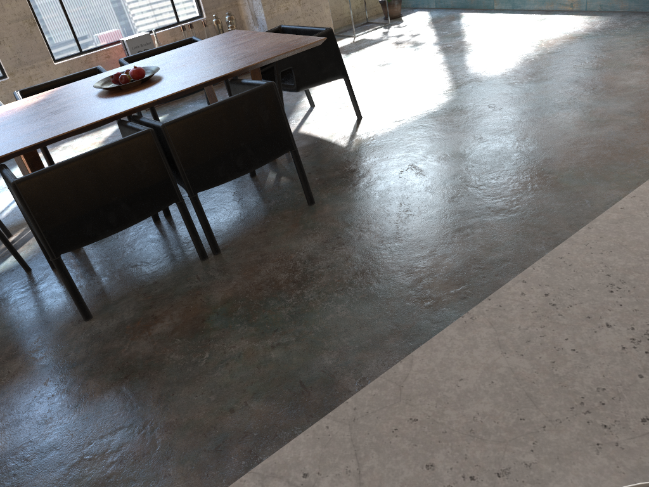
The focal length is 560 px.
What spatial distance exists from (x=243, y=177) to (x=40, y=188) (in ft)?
5.13

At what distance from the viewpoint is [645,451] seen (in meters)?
0.63

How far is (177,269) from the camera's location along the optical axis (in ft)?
9.98

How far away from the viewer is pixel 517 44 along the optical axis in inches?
213

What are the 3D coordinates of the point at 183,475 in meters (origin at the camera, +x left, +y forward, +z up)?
(0.47, 1.89, -0.78)

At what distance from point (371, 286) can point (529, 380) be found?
6.03ft

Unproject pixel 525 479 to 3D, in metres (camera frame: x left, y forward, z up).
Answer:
(-0.22, 0.62, -0.26)

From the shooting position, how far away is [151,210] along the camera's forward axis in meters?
2.87

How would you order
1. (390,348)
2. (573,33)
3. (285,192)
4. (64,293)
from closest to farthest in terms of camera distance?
(390,348), (64,293), (285,192), (573,33)

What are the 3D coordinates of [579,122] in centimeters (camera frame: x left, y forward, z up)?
(-165, 364, 79)

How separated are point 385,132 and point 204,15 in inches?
141

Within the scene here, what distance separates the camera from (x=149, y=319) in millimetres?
2693

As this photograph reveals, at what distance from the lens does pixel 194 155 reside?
2.93m

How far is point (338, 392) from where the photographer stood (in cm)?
207

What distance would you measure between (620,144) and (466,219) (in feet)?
3.77

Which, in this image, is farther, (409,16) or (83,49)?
(409,16)

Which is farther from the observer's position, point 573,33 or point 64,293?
point 573,33

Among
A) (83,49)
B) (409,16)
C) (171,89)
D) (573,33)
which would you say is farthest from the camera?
(409,16)

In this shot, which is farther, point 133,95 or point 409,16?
point 409,16

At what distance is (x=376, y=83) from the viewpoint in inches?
205

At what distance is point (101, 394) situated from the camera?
2.31 meters

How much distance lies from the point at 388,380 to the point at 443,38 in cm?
597

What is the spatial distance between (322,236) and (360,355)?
97 cm
